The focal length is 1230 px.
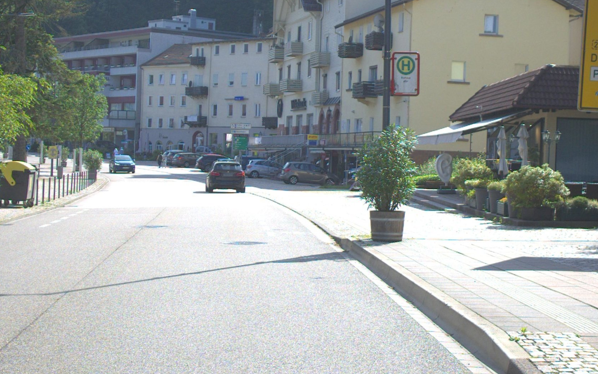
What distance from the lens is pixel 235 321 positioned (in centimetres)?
1160

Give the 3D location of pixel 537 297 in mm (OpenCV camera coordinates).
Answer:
(2400, 1107, 12374)

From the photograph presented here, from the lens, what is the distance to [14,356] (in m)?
9.59

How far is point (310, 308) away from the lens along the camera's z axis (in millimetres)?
12721

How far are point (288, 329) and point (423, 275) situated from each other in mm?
3880

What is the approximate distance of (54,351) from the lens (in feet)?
32.6

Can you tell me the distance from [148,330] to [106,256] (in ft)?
27.1

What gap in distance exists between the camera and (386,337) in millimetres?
10745

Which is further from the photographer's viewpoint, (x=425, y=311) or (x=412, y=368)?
(x=425, y=311)

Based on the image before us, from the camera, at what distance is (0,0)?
71.3 m

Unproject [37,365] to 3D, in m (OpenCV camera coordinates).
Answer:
(-1.96, 1.33, 9.16)

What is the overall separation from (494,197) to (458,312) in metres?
22.4

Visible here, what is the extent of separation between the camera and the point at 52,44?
74.1 metres

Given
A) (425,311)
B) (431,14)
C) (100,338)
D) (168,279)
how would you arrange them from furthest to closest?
(431,14)
(168,279)
(425,311)
(100,338)

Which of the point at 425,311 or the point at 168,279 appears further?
the point at 168,279

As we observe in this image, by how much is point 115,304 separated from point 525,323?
15.3 ft

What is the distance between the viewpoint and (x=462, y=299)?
12112 millimetres

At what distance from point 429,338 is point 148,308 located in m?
3.42

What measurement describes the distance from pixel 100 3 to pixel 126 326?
65630 mm

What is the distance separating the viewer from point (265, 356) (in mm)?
9493

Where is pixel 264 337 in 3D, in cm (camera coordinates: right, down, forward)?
(-30, 130, 1065)

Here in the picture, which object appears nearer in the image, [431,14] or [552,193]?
[552,193]

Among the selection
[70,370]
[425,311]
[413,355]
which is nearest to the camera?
[70,370]
